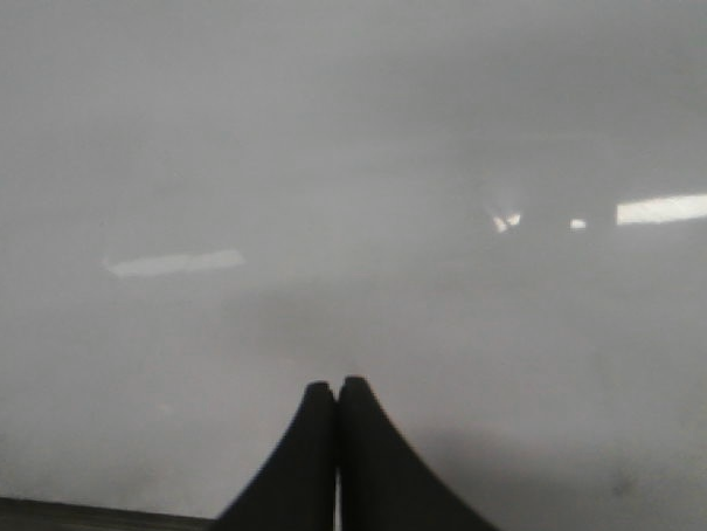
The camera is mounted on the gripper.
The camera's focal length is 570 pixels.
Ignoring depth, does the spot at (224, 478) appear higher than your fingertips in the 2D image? nope
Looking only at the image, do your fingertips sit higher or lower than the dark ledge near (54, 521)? higher
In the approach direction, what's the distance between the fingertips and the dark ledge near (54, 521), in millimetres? approx. 105 millimetres
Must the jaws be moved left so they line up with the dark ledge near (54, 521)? yep
